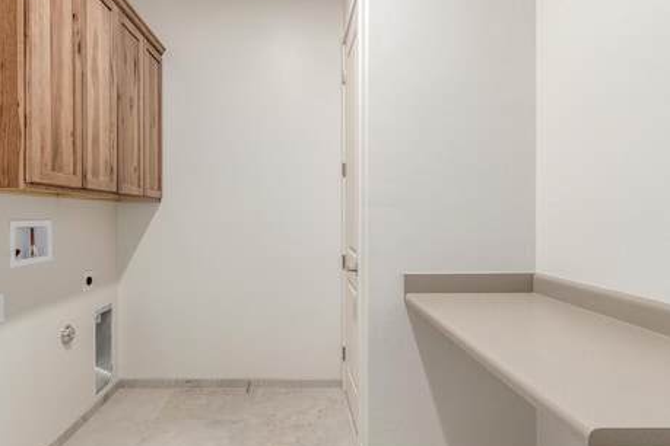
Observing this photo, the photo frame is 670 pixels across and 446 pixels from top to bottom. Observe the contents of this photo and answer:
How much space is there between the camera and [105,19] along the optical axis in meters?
2.50

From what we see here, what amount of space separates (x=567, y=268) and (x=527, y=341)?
0.79m

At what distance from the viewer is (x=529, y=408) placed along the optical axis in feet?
8.07

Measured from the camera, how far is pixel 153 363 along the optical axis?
3552mm

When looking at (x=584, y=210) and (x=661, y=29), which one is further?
(x=584, y=210)

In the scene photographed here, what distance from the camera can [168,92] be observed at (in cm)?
353

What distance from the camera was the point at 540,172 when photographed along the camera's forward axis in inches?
94.9

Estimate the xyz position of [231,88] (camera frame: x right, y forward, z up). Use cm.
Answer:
(-71, 356, 92)

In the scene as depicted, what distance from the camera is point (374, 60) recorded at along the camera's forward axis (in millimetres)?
2384

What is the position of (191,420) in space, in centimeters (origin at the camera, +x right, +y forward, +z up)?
(-83, 299, -114)

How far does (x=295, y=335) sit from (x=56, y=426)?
1570mm

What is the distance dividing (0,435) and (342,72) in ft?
9.17

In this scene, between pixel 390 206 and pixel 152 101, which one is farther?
pixel 152 101

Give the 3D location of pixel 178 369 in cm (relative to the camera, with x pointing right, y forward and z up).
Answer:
(-108, 357, -101)

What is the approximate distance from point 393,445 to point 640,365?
4.48ft

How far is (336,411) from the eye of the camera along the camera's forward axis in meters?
3.18

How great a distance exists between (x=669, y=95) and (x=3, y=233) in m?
2.39

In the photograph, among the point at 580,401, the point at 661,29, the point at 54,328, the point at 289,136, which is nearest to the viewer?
the point at 580,401

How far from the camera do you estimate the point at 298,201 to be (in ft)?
11.8

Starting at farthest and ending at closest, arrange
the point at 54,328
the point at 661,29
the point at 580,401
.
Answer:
1. the point at 54,328
2. the point at 661,29
3. the point at 580,401

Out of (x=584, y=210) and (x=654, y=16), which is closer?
(x=654, y=16)

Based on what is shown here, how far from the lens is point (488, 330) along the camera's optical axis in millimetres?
1657

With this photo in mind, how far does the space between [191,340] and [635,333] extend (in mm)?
2724
